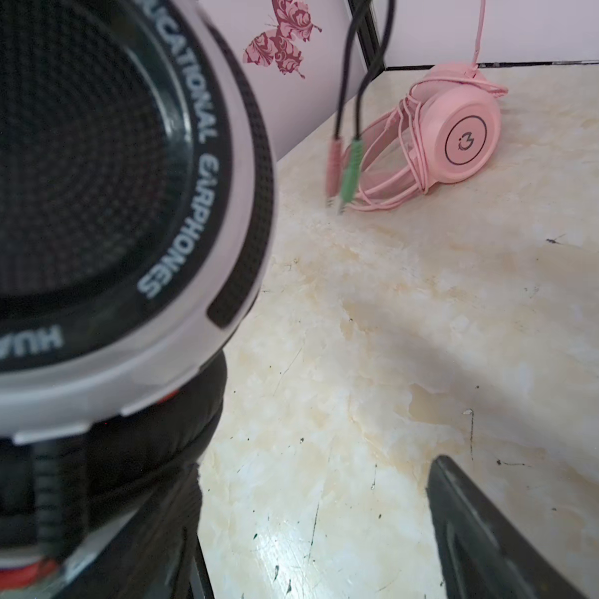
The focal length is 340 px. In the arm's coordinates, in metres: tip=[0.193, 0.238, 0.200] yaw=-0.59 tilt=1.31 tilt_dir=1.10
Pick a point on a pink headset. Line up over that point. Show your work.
Pink headset: pixel (445, 121)
Where the gripper would land: (430, 581)
Gap right in the image ≈ 0.125 m
Gap up in the image ≈ 0.347 m
Image right, in the arm's axes = (cos(yaw), sin(yaw)) = (cos(-0.59), sin(-0.59)) = (0.831, -0.556)
Image up, in the arm's axes = (-sin(yaw), cos(yaw)) = (0.556, 0.831)
Move = gap right · image right + gap up · image up = 0.125 · (0.831, -0.556) + 0.347 · (0.556, 0.831) = (0.297, 0.219) m
Goal = tip + move = (0.193, 0.238) + (0.297, 0.219) = (0.490, 0.457) m
Length of the move = √(0.297² + 0.219²) = 0.369 m
Lined up before moving (within 0.02 m)? 0.369 ≥ 0.02, so no
